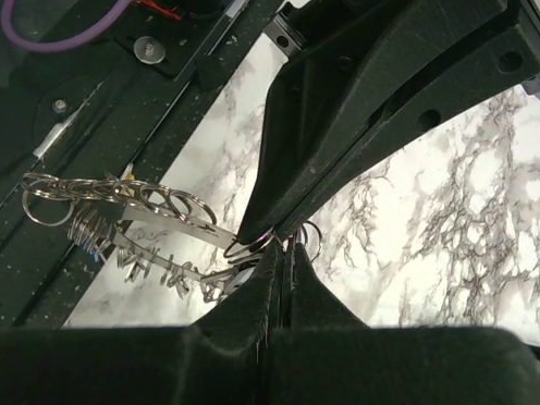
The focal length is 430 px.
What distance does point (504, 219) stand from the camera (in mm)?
561

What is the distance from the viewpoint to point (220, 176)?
43.3cm

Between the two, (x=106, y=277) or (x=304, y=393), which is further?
(x=106, y=277)

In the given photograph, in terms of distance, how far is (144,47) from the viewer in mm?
431

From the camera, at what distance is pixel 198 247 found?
0.408 meters

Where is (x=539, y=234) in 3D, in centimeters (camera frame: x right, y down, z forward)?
(38.5, 4.6, 57.9)

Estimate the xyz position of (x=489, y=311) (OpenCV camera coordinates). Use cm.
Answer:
(27.4, 13.7, 51.3)

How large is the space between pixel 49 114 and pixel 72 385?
1.336 feet

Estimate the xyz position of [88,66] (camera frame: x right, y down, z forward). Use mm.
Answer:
(-169, -127, 410)

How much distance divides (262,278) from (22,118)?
35.3cm

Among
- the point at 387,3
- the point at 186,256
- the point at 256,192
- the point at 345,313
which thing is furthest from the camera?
the point at 186,256

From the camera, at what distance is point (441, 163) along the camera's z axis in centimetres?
54.4

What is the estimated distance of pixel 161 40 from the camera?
1.442 ft

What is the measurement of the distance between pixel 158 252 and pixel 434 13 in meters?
0.321

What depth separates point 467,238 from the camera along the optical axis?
0.529 metres

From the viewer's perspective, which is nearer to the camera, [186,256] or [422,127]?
[422,127]

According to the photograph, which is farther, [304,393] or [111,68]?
[111,68]

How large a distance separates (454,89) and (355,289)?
1.112 ft

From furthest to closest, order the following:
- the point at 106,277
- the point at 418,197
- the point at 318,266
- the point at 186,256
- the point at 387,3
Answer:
the point at 418,197 > the point at 318,266 > the point at 186,256 > the point at 106,277 > the point at 387,3

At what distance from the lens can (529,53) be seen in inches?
5.18

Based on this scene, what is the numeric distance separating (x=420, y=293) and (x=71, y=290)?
0.359 meters

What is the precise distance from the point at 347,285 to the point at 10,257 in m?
0.309

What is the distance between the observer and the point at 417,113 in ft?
0.496
